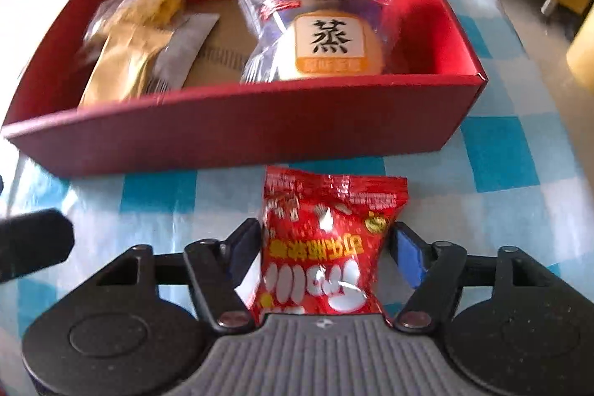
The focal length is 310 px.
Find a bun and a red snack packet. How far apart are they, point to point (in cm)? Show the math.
Bun: pixel (330, 46), depth ≈ 14.3 cm
Red snack packet: pixel (327, 241), depth ≈ 12.7 cm
Offset across the image ≈ 8.9 cm
Depth offset = 14.3 - 12.7 = 1.6 cm
Distance = √(offset across the image² + depth offset²) = √(8.9² + 1.6²) = 9.0 cm
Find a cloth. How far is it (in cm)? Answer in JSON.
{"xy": [508, 158], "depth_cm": 18.0}
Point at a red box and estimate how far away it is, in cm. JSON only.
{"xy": [246, 133], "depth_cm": 14.5}
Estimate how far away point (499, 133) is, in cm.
18.8
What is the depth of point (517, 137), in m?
0.187
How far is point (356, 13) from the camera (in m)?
0.146
